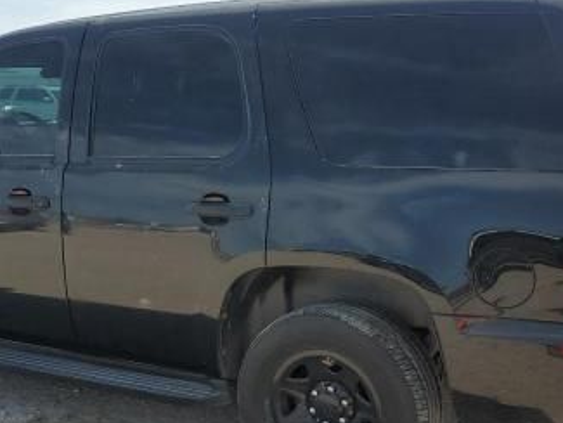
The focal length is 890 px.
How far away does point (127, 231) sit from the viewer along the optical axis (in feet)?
11.9

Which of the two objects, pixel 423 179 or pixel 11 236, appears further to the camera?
pixel 11 236

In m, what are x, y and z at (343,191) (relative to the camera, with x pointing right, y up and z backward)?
(0.22, 0.07, -3.22)

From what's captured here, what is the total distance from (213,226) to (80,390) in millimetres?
1646

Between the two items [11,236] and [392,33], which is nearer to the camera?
[392,33]

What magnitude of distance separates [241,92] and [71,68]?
89cm

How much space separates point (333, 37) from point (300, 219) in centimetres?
70

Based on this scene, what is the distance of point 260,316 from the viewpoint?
11.9 ft

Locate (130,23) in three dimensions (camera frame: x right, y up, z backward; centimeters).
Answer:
(-65, 80, -387)

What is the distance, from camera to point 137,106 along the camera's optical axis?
3.75 meters

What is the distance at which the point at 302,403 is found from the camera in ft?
11.2

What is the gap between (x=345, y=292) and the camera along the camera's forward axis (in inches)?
134

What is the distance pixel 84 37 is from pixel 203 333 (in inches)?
56.6

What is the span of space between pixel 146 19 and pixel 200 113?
54 cm

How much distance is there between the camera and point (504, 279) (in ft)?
9.74

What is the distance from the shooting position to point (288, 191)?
3.32m

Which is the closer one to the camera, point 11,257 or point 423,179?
point 423,179

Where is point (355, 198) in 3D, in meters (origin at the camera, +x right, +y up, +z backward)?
(0.27, 0.04, -3.20)

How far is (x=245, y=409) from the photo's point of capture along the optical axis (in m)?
3.46

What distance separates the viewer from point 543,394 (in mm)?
2988

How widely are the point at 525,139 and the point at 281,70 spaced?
0.98m
